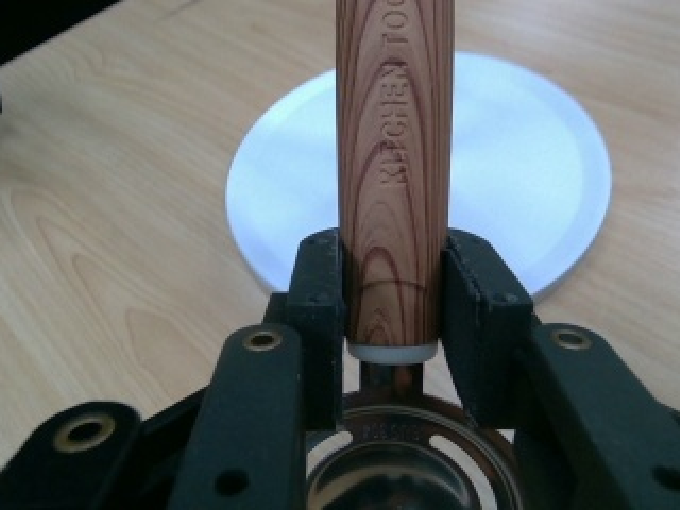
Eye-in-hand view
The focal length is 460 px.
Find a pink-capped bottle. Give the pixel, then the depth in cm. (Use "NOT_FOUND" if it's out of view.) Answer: NOT_FOUND
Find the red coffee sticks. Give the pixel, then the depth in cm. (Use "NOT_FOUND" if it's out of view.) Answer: NOT_FOUND
